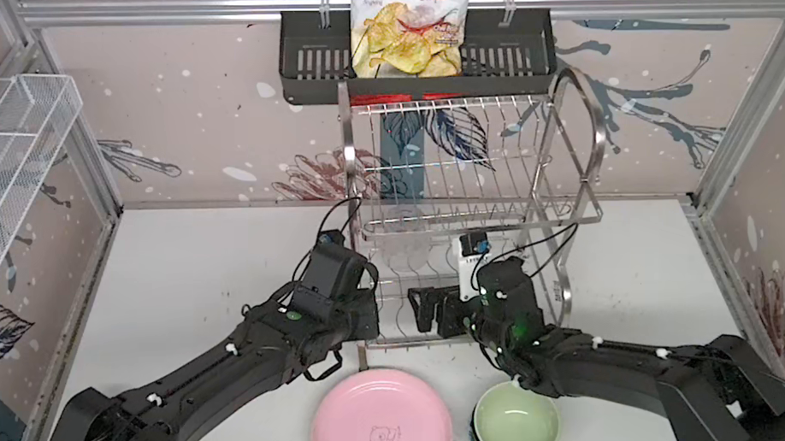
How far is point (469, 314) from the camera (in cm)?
84.3
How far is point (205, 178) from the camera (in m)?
1.24
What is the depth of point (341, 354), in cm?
78.7
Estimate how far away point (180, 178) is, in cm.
123.4
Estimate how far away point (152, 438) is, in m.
0.46
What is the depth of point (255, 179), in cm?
124.2
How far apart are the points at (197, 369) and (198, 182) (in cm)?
76.9
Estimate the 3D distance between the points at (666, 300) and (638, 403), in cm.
56.4
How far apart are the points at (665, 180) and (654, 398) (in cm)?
83.7
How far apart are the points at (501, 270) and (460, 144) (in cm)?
48.1
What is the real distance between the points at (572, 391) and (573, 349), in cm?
4.6
